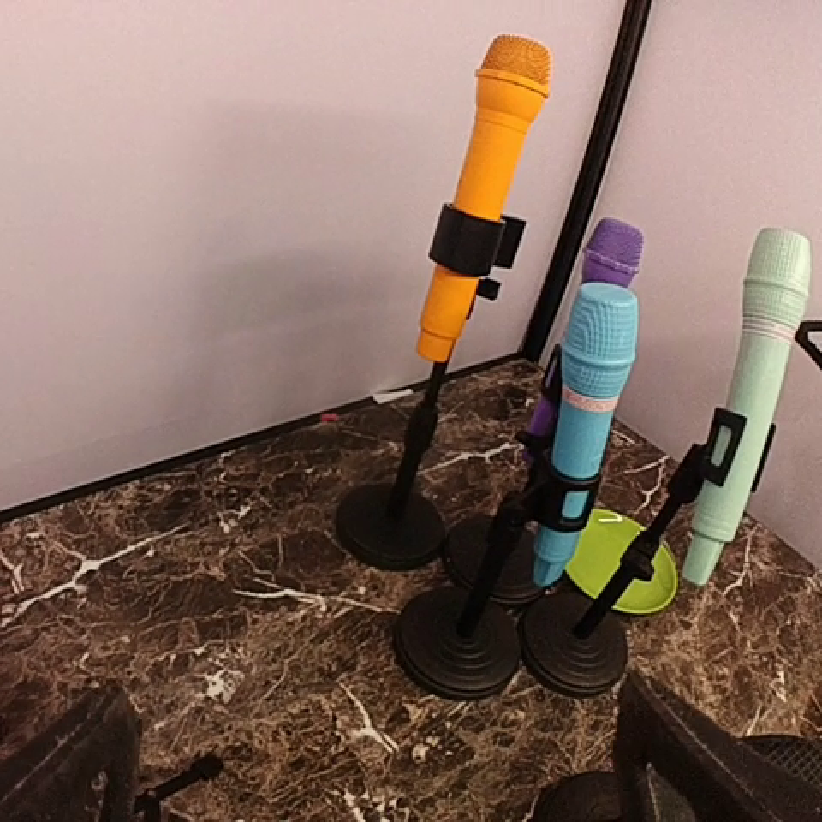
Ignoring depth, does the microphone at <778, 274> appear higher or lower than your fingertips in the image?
Higher
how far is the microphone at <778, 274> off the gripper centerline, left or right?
Right by 9.7in
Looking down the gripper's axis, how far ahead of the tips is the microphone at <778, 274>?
9.2in
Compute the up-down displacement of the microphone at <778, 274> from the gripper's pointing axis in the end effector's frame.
Up by 1.9in
